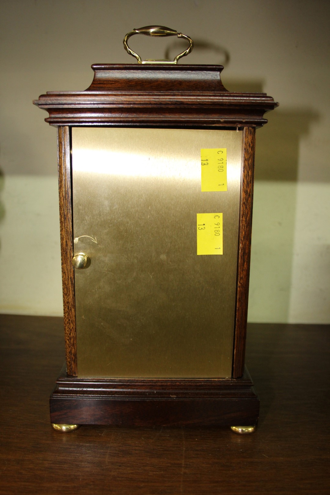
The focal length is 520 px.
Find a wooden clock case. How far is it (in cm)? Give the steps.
Pixel: (155, 111)
Opposite edges: (152, 425), (155, 64)
Size in pixels = sqrt((155 - 152)^2 + (425 - 64)^2) = 361 px
Real size: about 27.5 cm
Distance from the camera = focal length * real size / size in pixels = 520 * 27.5 / 361 = 39.6 cm
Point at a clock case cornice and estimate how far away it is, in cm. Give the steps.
Pixel: (155, 99)
Opposite edges: (37, 99), (276, 103)
Size in pixels = sqrt((276 - 37)^2 + (103 - 99)^2) = 239 px
Real size: about 17.6 cm
Distance from the camera = focal length * real size / size in pixels = 520 * 17.6 / 239 = 38.3 cm
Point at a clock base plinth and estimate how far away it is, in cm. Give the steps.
Pixel: (154, 401)
Opposite edges: (50, 401), (258, 402)
Size in pixels = sqrt((258 - 50)^2 + (402 - 401)^2) = 208 px
Real size: about 16.4 cm
Distance from the camera = focal length * real size / size in pixels = 520 * 16.4 / 208 = 41.0 cm
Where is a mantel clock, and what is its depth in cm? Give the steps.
Pixel: (155, 246)
Opposite edges: (155, 26), (155, 424)
Size in pixels = 424 - 26 = 398 px
Real size: about 30.7 cm
Distance from the camera = focal length * real size / size in pixels = 520 * 30.7 / 398 = 40.1 cm
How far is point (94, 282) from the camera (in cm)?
40.5
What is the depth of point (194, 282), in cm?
40.5
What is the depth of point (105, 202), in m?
0.395
